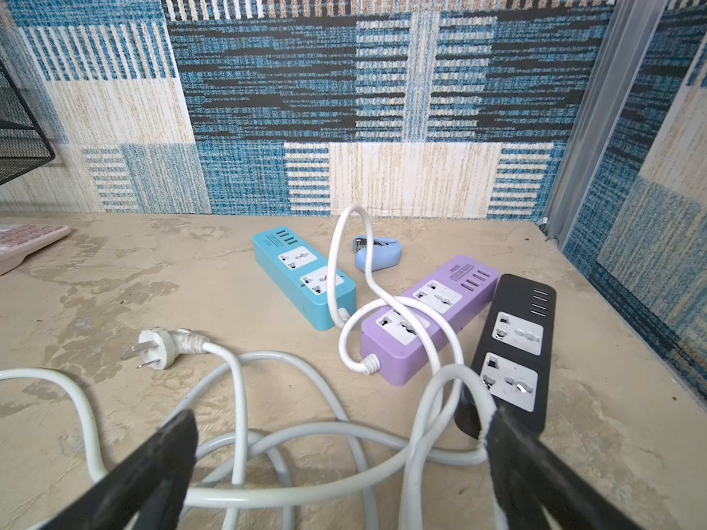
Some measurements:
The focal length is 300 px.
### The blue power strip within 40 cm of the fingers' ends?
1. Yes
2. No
1

